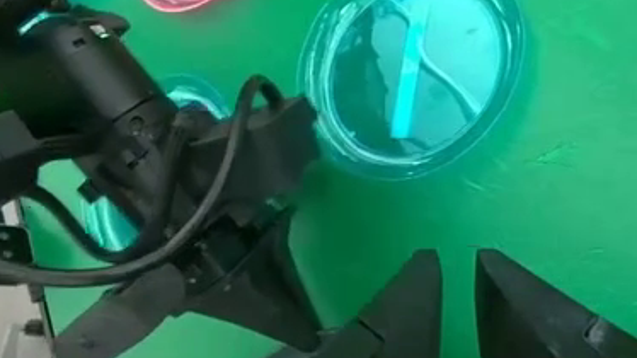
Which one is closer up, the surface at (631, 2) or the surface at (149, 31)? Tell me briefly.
It looks like the surface at (631, 2) is nearer.
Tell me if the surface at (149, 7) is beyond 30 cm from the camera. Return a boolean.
true
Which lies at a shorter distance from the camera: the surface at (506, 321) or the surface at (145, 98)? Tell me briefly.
The surface at (506, 321) is closest.
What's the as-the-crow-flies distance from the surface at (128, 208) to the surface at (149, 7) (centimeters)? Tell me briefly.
About 29.7 cm apart.
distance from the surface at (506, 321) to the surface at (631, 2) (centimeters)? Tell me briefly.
I get 27.6 cm.
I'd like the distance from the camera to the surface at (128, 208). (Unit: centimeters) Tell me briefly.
Maybe 27.8 cm.
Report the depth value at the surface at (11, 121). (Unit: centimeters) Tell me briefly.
Roughly 22.3 cm.
